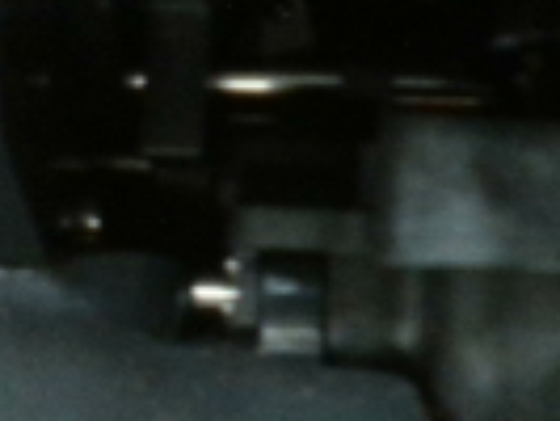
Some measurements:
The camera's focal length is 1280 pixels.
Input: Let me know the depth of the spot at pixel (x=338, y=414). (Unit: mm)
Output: 97 mm.
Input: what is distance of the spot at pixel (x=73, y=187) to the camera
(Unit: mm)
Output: 109 mm.
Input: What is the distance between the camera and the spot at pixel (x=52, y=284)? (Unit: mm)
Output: 104 mm.
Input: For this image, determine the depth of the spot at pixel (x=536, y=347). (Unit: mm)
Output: 93 mm.
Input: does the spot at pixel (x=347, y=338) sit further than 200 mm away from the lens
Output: Nope.
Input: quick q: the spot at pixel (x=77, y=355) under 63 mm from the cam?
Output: Nope.
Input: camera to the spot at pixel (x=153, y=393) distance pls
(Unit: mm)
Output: 98 mm.
